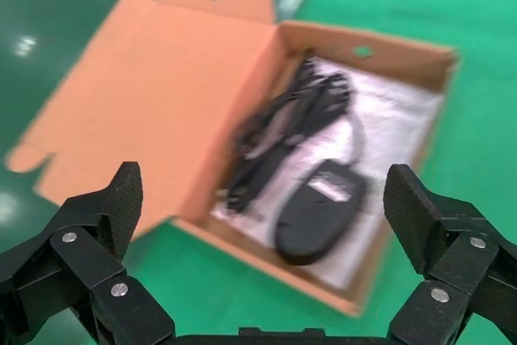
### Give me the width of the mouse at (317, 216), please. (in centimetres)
Around 5.7 cm.

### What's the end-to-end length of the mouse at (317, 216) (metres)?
Around 0.101 m.

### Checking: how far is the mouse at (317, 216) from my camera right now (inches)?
Around 13.6 in.

